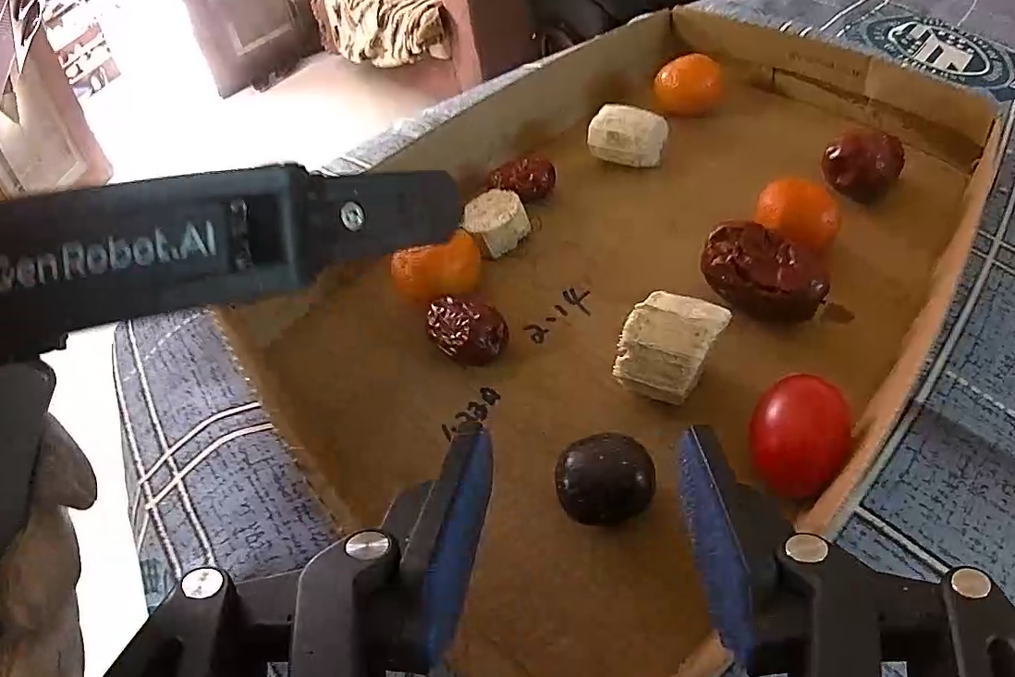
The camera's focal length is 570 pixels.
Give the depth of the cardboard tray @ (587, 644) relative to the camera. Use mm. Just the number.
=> 124
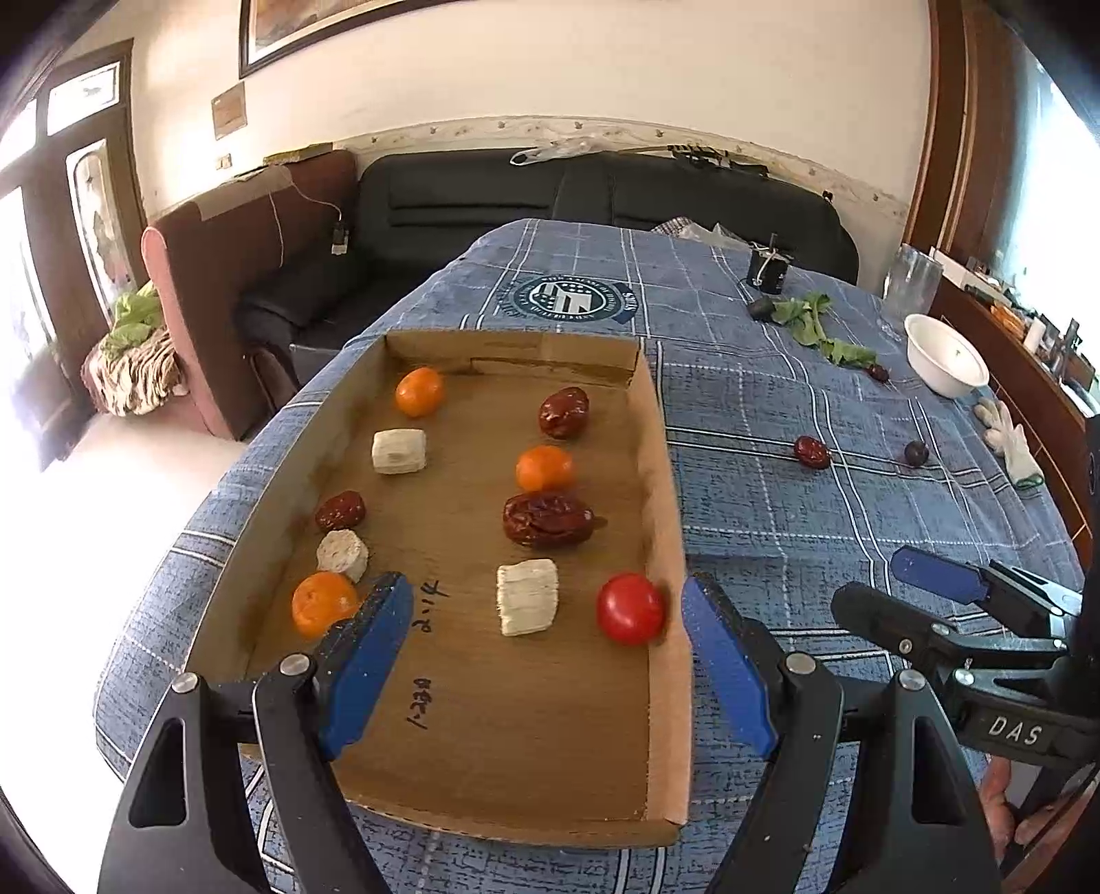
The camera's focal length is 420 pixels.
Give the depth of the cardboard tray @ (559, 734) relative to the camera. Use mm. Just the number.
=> 149
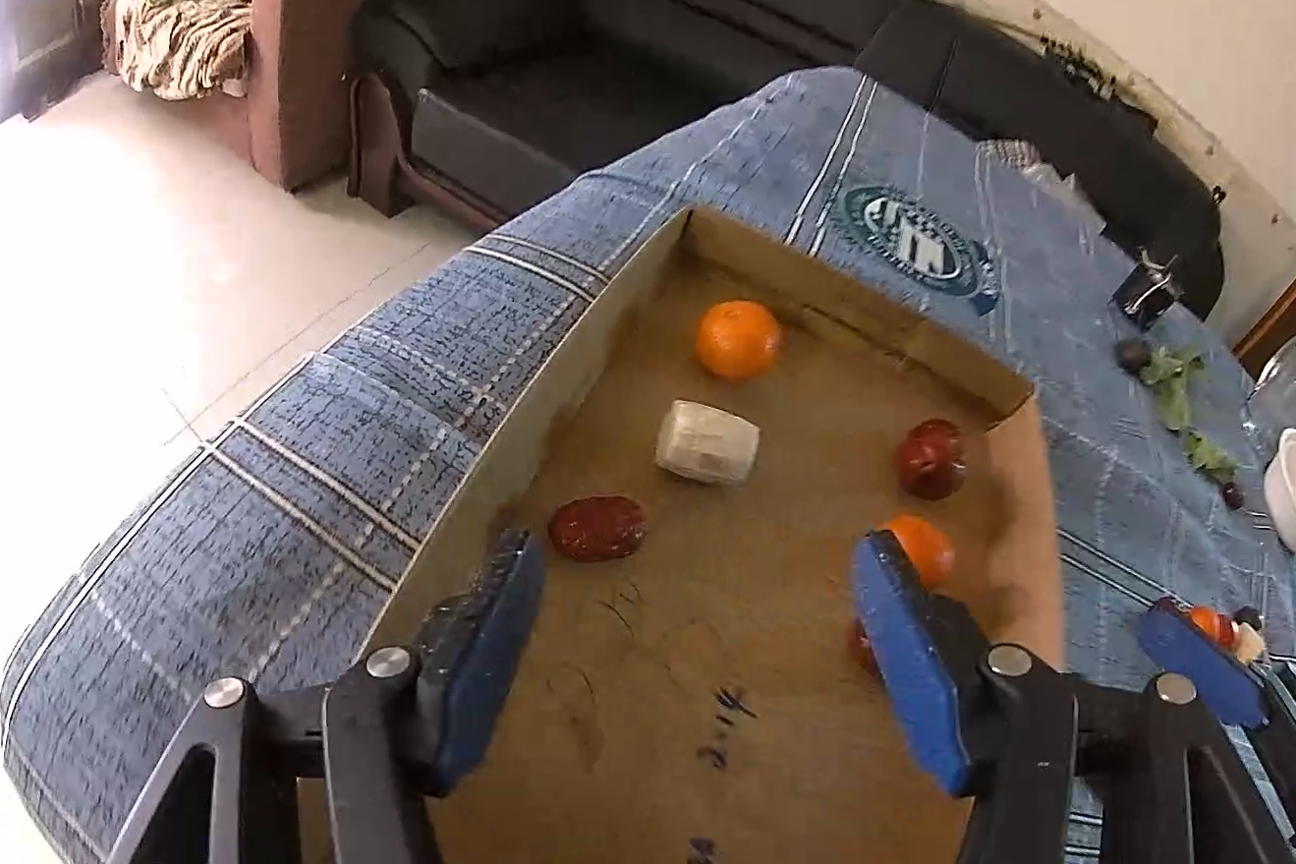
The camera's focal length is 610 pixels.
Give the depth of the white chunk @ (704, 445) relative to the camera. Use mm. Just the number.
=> 204
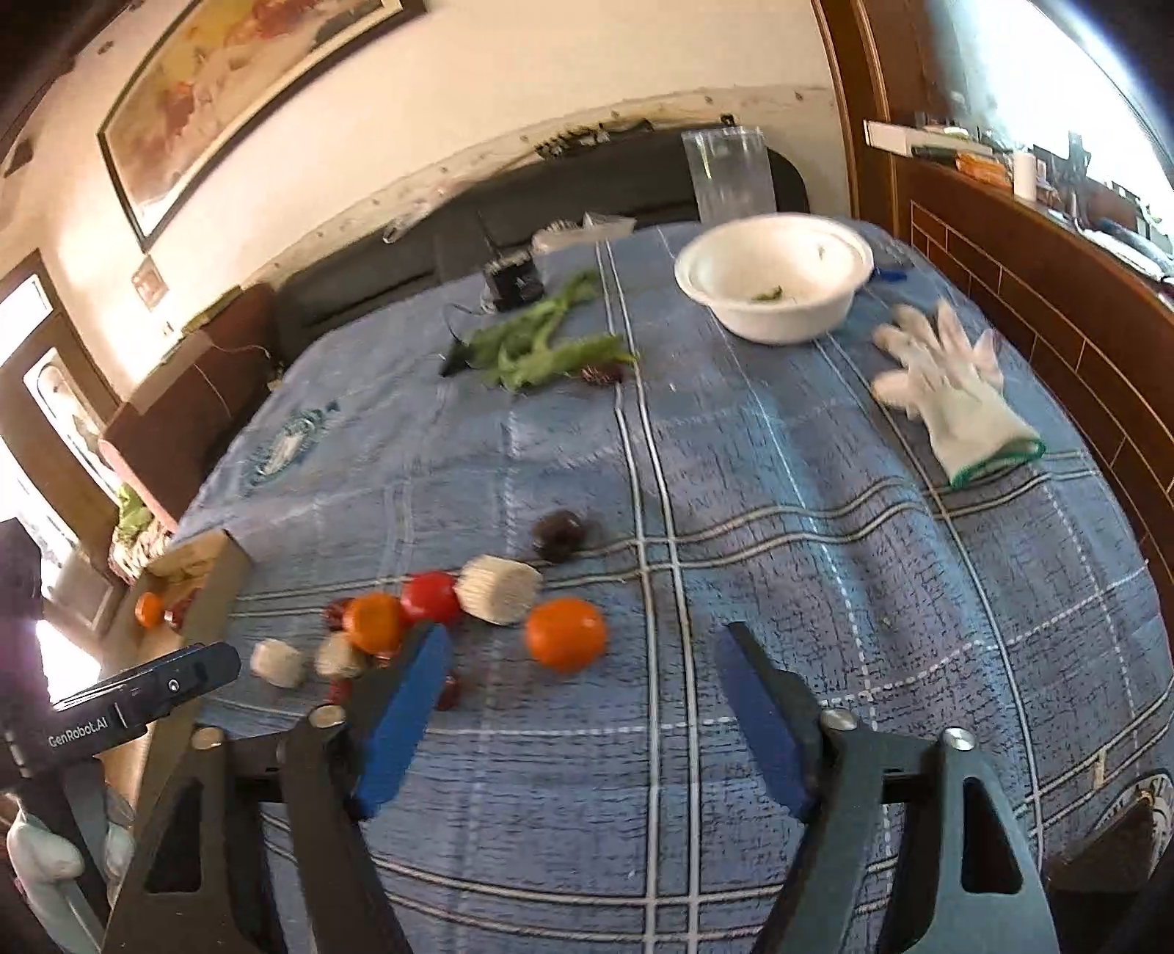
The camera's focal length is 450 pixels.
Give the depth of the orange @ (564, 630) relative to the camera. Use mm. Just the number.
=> 172
